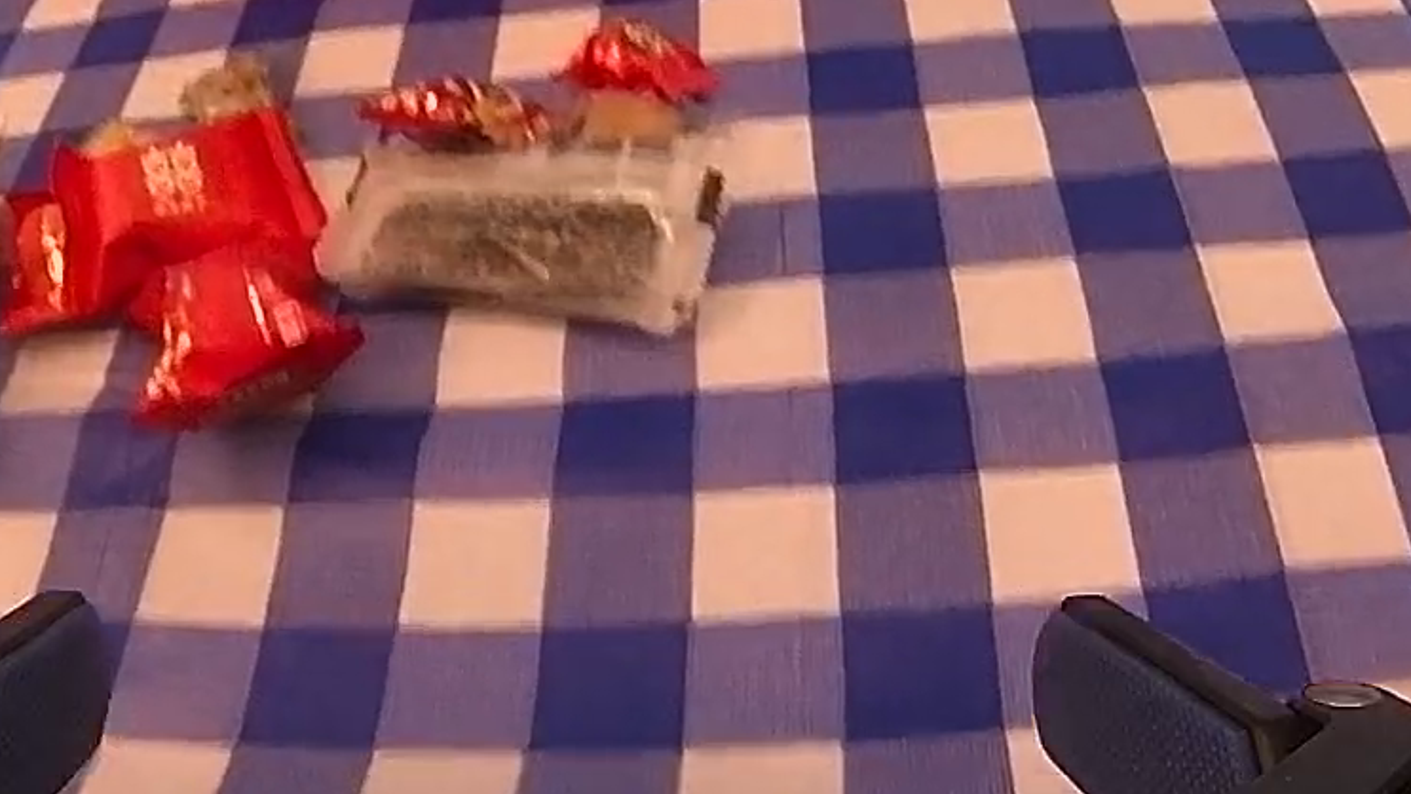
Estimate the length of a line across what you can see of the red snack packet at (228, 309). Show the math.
Physical size: about 3.6 cm
Opposite edges: (210, 251), (259, 409)
Size in pixels = sqrt((259 - 210)^2 + (409 - 251)^2) = 165 px
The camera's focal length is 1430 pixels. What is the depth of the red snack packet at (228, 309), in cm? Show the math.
Distance from the camera = focal length * physical size / size in pixels = 1430 * 3.6 / 165 = 31.2 cm
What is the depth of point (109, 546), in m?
0.290
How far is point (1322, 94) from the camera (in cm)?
31.7
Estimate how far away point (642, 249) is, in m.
0.301
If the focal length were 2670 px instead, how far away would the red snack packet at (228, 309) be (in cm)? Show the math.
Distance from the camera = focal length * physical size / size in pixels = 2670 * 3.6 / 165 = 58.3 cm
